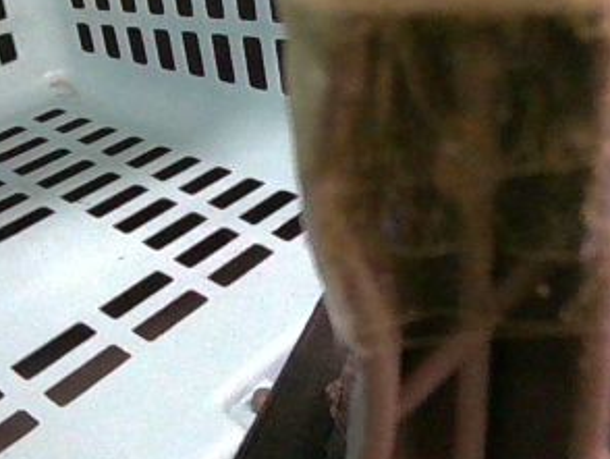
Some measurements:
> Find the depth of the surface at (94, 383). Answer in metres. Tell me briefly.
Relative to the camera, the surface at (94, 383) sits at a depth of 0.207 metres.
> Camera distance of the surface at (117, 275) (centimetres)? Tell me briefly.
The distance from the camera to the surface at (117, 275) is 24.9 centimetres.
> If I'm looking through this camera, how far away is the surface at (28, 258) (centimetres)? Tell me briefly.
The surface at (28, 258) lies at roughly 26.0 centimetres from the camera.
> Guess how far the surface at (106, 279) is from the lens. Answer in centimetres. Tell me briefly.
Looking through the camera, the surface at (106, 279) is about 24.8 centimetres away.
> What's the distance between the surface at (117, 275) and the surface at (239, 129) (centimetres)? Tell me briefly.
Measured point to point, the surface at (117, 275) and the surface at (239, 129) are 8.3 centimetres apart.
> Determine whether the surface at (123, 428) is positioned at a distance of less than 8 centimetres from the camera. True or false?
False
